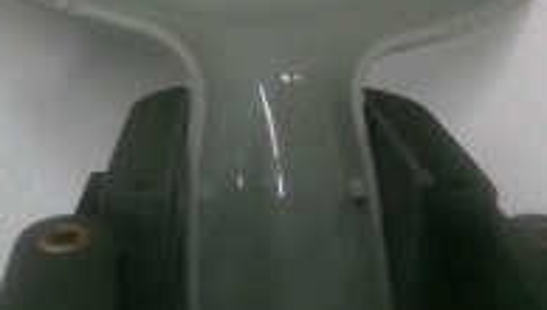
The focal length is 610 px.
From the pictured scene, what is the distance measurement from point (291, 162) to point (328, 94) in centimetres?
1.3

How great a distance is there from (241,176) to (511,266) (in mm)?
35

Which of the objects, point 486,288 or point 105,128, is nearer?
point 486,288

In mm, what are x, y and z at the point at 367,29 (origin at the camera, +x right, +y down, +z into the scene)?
(15, -21, 101)

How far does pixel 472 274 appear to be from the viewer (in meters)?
0.08

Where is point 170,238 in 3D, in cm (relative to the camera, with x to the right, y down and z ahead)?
(-1.3, 1.0, 7.4)

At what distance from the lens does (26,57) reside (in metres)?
0.12

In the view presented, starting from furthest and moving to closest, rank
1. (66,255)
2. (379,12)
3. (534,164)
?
1. (534,164)
2. (379,12)
3. (66,255)

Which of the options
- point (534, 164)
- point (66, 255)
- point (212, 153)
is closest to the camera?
point (66, 255)

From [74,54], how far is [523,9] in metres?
0.11

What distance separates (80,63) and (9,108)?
1.6cm

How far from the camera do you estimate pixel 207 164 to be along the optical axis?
0.282 ft

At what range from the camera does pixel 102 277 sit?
0.06 meters

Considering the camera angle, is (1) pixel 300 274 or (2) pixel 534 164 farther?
(2) pixel 534 164

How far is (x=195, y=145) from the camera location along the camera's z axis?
0.09m

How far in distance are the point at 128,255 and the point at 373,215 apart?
33 millimetres

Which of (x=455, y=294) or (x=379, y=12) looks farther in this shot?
(x=379, y=12)

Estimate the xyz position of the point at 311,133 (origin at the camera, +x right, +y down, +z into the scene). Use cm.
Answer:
(0.5, -0.3, 8.9)

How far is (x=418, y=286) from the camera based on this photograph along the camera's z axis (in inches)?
3.11

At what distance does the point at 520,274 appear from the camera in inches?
2.62

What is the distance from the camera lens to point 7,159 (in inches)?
4.39

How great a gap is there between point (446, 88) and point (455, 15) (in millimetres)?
44

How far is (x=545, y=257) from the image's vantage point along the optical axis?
0.226 feet
